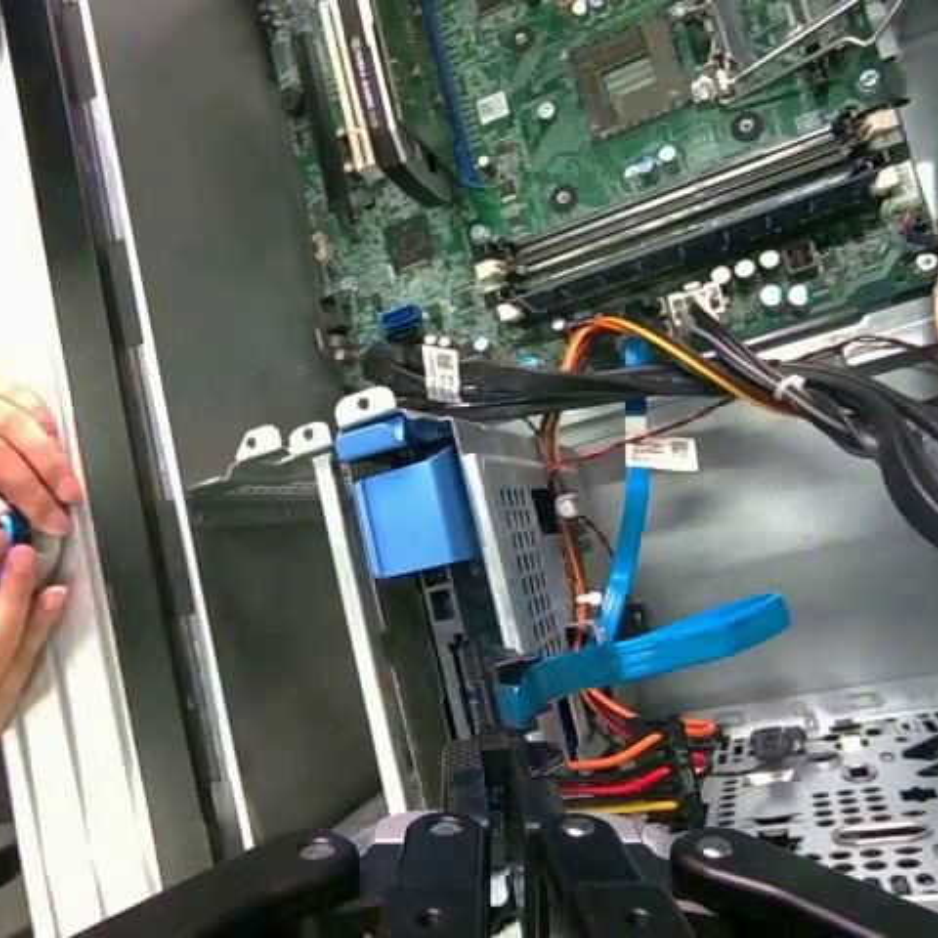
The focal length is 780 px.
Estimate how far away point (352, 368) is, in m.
0.361
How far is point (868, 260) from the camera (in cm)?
28.4
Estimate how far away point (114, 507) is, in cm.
21.1
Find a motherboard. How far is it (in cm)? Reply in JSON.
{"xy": [524, 167], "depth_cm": 33.4}
